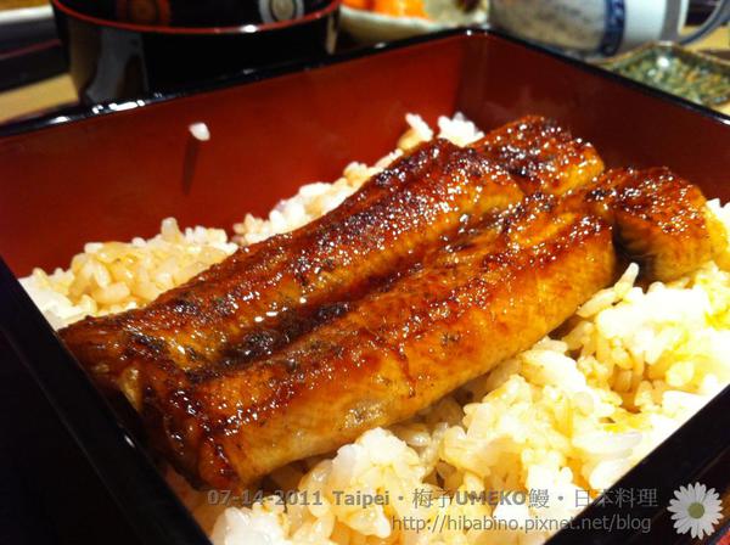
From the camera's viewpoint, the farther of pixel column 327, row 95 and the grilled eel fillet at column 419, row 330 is pixel column 327, row 95.
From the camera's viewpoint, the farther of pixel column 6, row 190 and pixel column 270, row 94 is pixel column 270, row 94.
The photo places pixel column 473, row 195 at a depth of 10 inches.
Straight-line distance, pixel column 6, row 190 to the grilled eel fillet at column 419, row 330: 4 inches.
